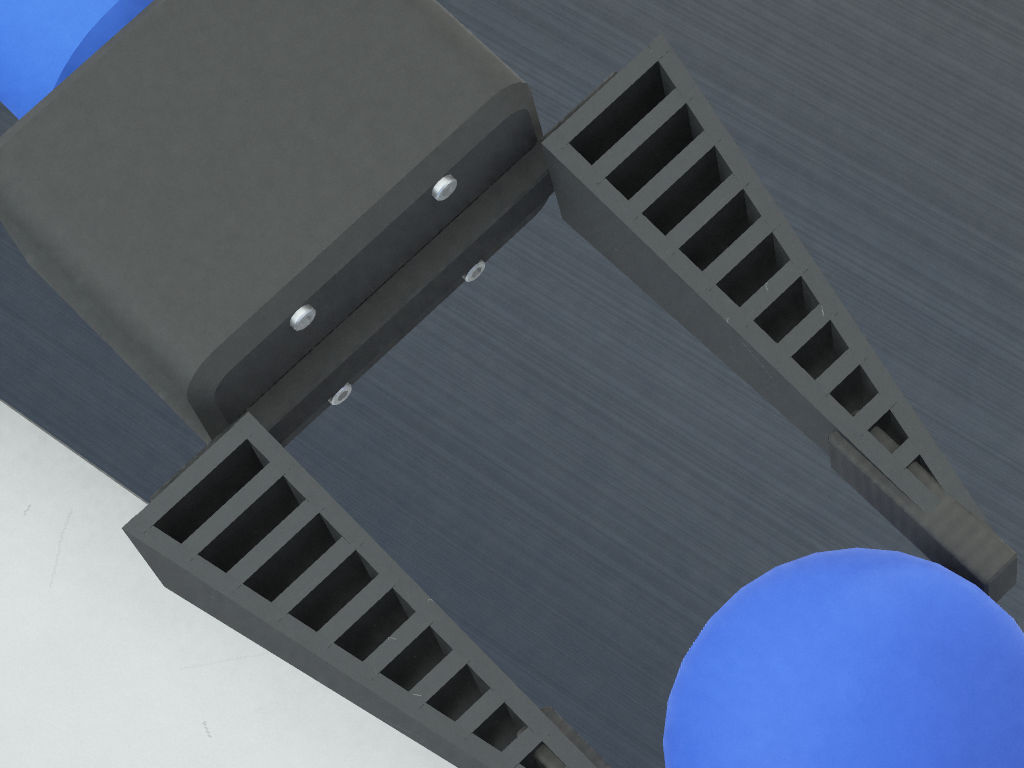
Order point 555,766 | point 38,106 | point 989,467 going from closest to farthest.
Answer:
point 555,766 < point 38,106 < point 989,467

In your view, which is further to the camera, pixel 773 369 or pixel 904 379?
pixel 904 379

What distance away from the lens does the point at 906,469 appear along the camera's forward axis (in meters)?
0.600

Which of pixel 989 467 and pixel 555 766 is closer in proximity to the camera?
pixel 555 766

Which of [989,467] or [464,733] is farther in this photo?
[989,467]

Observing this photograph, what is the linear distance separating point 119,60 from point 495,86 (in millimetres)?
68

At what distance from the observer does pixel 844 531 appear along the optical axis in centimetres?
132.0

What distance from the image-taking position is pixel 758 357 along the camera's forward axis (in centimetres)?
61.0

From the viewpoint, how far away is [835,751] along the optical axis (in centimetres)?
56.0

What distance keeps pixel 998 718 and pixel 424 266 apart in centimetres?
13.5

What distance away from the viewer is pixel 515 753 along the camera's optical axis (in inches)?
23.22

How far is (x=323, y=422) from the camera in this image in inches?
60.75

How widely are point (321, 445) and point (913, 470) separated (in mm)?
966

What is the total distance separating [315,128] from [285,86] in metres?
0.010

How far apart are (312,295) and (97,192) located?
43 mm

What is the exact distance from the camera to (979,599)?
1.910ft

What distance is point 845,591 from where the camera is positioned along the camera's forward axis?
574mm

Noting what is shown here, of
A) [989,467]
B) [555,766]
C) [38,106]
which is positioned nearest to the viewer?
[555,766]

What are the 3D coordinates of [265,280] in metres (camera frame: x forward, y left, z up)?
(0.609, 0.043, 0.018)

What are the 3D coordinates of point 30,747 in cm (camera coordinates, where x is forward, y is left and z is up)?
(107.2, 14.7, -11.1)

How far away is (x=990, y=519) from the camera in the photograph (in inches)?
49.45

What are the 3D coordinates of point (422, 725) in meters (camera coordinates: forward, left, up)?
(0.593, 0.015, -0.058)

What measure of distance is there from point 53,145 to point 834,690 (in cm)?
17.2
